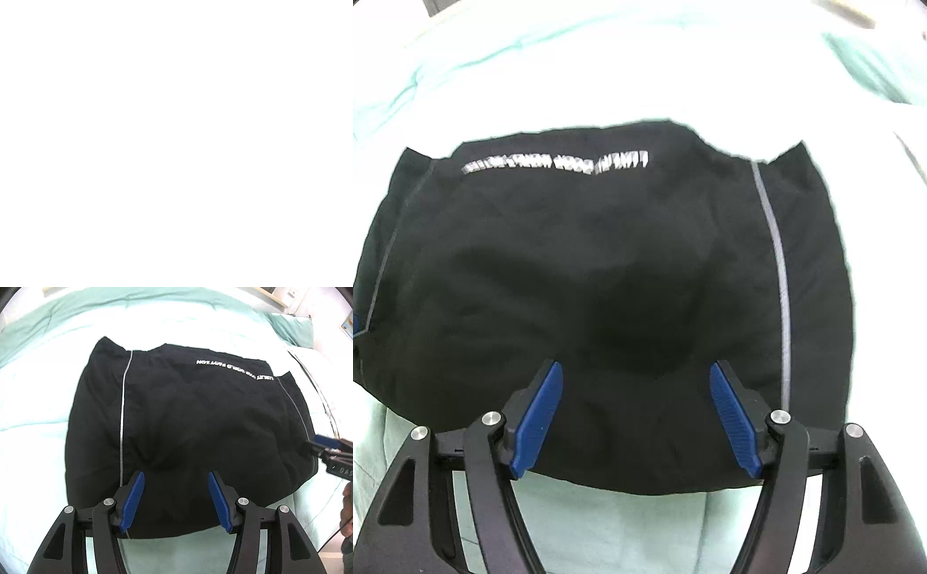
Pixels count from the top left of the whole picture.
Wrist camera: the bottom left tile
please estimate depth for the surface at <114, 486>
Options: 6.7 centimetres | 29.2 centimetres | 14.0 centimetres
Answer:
14.0 centimetres
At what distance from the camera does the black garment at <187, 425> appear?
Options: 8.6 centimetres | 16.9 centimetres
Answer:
16.9 centimetres
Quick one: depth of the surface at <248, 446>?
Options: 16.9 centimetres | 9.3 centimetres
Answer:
16.9 centimetres
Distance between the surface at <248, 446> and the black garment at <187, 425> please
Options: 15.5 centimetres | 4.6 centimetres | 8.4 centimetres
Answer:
8.4 centimetres
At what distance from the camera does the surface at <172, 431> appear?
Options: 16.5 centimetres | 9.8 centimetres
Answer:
16.5 centimetres
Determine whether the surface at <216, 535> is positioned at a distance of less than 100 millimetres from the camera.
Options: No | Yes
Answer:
No
